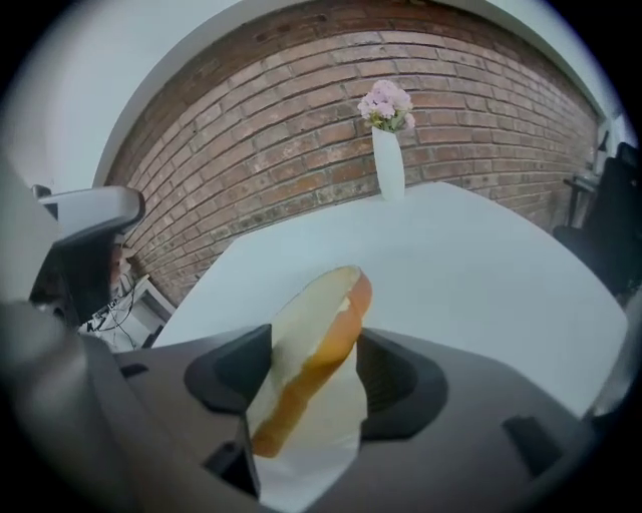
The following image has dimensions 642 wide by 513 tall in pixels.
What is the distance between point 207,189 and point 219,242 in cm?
23.3

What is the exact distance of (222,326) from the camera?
0.211 metres

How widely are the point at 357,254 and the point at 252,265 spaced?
0.793ft

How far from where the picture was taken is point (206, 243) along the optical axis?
60.5cm

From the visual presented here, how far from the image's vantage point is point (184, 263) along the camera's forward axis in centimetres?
68.3

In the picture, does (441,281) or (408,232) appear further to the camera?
(408,232)

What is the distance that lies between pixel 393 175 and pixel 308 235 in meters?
0.276

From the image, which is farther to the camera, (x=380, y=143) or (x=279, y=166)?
(x=279, y=166)

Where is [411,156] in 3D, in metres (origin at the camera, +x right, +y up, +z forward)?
(0.293, 0.308, 0.380)

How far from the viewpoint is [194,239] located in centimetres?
59.5

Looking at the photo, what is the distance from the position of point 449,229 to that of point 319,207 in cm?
38.0

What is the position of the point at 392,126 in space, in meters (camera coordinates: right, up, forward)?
(0.174, 0.300, 0.268)

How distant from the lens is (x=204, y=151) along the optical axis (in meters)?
0.387

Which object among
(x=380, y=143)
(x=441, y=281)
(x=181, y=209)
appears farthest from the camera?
(x=181, y=209)

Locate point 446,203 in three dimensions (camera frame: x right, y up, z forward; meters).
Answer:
(0.313, 0.125, 0.292)

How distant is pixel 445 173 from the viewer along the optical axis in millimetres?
391

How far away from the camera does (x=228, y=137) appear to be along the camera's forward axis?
14.51 inches

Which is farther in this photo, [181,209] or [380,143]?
[181,209]

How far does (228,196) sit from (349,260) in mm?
493

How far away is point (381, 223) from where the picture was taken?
0.313 meters

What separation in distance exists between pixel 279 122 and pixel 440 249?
0.509 m

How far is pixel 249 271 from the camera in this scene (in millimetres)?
325

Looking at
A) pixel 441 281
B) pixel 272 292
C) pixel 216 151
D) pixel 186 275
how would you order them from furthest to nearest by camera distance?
pixel 186 275
pixel 216 151
pixel 272 292
pixel 441 281
